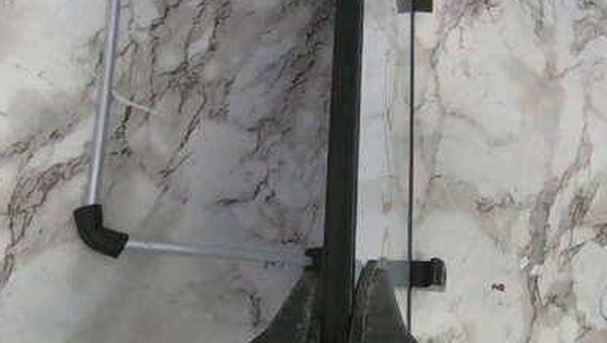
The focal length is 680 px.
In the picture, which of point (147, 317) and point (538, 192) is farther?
point (538, 192)

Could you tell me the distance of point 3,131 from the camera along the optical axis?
28.6 cm

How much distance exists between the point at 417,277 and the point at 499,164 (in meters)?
0.10

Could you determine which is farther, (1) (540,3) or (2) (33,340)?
(1) (540,3)

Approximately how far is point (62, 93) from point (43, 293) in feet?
0.28

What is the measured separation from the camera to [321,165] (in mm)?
344

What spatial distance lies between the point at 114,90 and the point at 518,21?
267mm

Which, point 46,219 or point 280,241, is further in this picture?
point 280,241

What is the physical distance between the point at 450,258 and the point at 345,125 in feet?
0.82

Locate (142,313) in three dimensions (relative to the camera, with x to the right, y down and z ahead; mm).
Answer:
(-66, 59, 288)

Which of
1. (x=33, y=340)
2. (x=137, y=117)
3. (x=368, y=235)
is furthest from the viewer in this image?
(x=137, y=117)

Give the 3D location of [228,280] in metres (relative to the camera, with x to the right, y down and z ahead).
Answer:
(-0.033, 0.049, 0.307)

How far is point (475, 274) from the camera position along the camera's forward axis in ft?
1.21

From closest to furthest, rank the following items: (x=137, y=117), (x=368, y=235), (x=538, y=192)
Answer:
(x=368, y=235) → (x=137, y=117) → (x=538, y=192)

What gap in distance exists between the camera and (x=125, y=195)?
29.9cm

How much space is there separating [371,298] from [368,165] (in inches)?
1.31

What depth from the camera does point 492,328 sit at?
1.194ft

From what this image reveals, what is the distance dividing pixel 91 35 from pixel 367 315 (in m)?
0.24

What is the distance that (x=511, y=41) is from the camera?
0.43 m

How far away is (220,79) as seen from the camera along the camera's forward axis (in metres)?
0.33

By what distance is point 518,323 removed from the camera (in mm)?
372

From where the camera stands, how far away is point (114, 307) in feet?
0.93

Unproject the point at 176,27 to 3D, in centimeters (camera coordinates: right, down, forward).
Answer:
(-5.8, -6.7, 33.0)
